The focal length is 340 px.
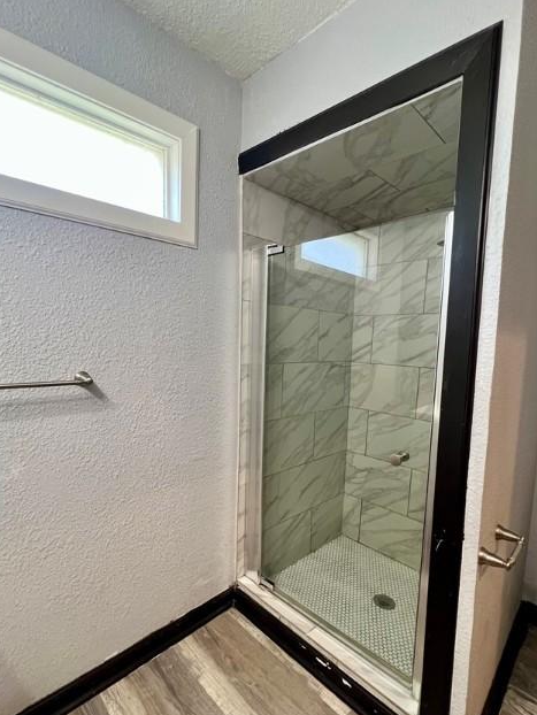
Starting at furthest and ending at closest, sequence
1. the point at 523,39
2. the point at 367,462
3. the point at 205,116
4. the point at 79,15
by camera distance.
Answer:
1. the point at 367,462
2. the point at 205,116
3. the point at 79,15
4. the point at 523,39

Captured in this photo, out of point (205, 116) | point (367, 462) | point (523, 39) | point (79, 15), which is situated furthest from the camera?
point (367, 462)

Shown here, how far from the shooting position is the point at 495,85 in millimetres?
875

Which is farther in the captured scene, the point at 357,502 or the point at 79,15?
the point at 357,502

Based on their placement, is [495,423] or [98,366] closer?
[495,423]

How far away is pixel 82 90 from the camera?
3.61 feet

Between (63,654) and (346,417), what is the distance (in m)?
1.72

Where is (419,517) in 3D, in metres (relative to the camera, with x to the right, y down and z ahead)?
(0.83, 0.89, 1.83)

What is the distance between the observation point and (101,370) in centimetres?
114

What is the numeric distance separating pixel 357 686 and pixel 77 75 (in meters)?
2.17

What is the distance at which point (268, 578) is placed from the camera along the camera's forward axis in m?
1.64

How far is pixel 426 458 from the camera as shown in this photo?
1.74 meters

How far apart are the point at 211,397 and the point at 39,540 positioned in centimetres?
76

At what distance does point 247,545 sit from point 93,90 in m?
1.88

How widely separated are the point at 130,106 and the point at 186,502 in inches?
57.5

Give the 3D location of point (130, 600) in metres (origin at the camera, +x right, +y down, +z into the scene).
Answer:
(-0.52, 0.93, 1.21)

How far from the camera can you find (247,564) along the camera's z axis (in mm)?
1611

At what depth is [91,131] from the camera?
3.96 feet

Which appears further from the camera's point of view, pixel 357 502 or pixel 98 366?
pixel 357 502

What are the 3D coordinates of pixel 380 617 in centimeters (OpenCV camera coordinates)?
(52, 122, 150)

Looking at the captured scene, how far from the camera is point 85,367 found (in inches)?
43.6

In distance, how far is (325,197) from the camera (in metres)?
1.74

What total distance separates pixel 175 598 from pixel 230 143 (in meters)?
1.91
